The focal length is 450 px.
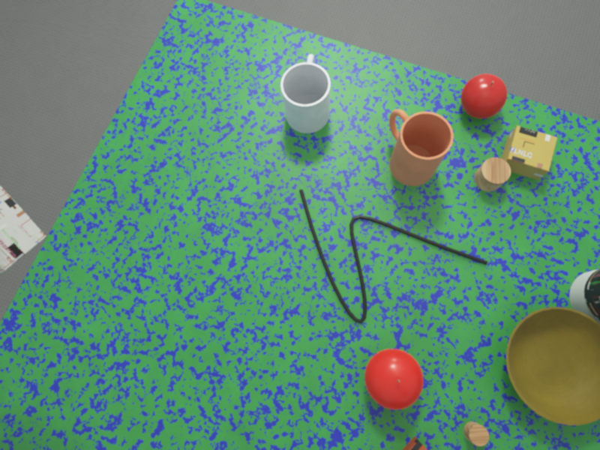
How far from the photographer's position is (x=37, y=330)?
2.361 feet

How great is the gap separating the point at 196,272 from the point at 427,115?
438mm

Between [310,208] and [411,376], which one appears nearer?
[411,376]

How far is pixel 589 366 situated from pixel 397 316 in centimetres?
28.1

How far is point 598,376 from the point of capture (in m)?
0.643

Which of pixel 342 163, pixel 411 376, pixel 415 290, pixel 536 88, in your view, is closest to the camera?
pixel 411 376

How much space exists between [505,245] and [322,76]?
402 millimetres

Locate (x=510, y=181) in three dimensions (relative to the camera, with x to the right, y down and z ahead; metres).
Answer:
(0.349, -0.073, 0.743)

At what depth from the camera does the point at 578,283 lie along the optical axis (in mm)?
676

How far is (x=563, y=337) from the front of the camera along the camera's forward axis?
67.0 cm

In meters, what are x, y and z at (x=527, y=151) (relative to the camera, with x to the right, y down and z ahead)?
(0.363, -0.118, 0.713)

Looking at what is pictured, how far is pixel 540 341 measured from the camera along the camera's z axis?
0.671 m

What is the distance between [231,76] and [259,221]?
28.4 centimetres

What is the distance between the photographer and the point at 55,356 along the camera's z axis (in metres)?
0.707

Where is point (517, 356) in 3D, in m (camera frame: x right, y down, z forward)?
(0.323, 0.195, 0.663)

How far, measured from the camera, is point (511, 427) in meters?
0.647

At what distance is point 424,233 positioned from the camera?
72.7cm

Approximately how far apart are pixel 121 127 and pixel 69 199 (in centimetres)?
15.6

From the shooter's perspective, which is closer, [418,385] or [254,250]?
[418,385]

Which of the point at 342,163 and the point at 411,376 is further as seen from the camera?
the point at 342,163

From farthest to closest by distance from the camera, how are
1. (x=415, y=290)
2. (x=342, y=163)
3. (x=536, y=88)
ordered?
(x=536, y=88)
(x=342, y=163)
(x=415, y=290)

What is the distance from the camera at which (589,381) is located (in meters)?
0.647

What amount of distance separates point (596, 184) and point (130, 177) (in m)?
0.783
